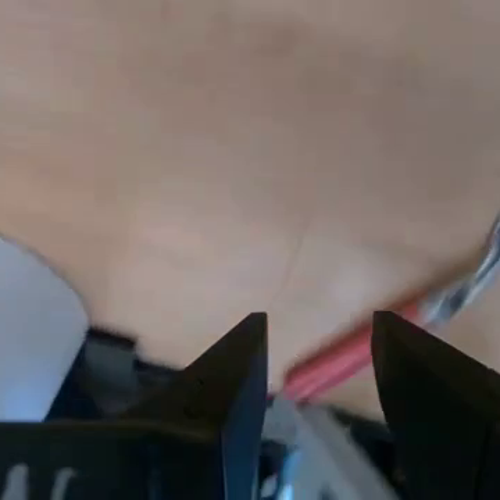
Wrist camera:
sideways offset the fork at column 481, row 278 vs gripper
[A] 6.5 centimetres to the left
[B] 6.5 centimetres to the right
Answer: B
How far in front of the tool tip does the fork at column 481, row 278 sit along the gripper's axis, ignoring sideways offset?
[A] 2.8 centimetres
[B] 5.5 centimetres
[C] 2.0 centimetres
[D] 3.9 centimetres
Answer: B
